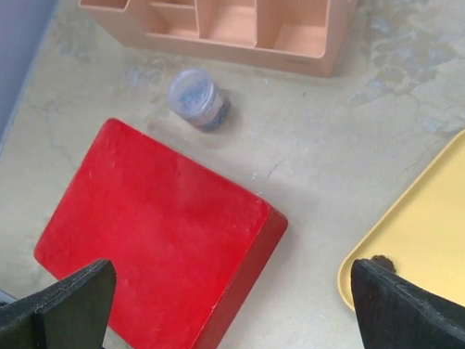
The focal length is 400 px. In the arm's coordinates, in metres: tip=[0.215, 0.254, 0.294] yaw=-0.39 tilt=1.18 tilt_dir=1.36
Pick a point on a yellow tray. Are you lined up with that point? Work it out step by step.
Yellow tray: at (450, 233)
Spot straight below the gripper: (346, 306)
Gap right in the picture ≈ 0.101 m
Gap up in the picture ≈ 0.065 m
Picture right, in the arm's axes = (cos(yaw), sin(yaw)) = (cos(-0.39), sin(-0.39)) = (0.925, -0.380)
Picture up, in the arm's axes = (-sin(yaw), cos(yaw)) = (0.380, 0.925)
Move = gap right · picture right + gap up · picture up = 0.101 · (0.925, -0.380) + 0.065 · (0.380, 0.925) = (0.118, 0.022) m
Goal = tip + move = (0.215, 0.254) + (0.118, 0.022) = (0.333, 0.276) m
Distance to move = √(0.118² + 0.022²) = 0.120 m
Lined up (within 0.02 m)? 0.120 ≥ 0.02, so no
